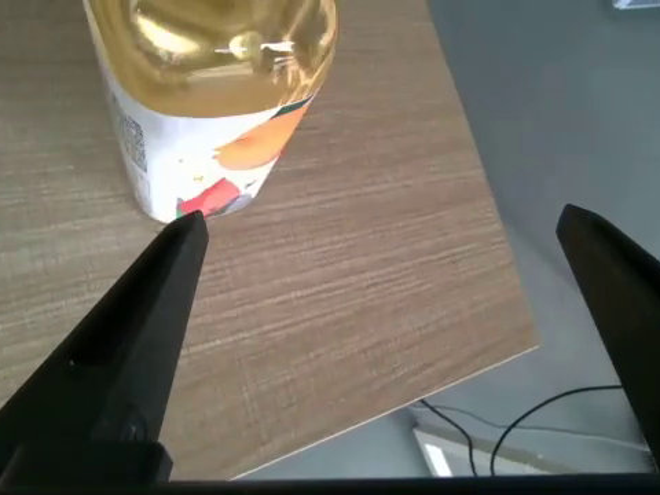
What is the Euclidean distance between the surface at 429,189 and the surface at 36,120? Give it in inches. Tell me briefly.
7.9 inches or so.
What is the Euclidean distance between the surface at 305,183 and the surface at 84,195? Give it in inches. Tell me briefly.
4.1 inches or so.
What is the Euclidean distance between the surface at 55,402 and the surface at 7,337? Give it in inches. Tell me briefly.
5.5 inches or so.
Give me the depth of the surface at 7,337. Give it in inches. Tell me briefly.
Approximately 7.0 inches.
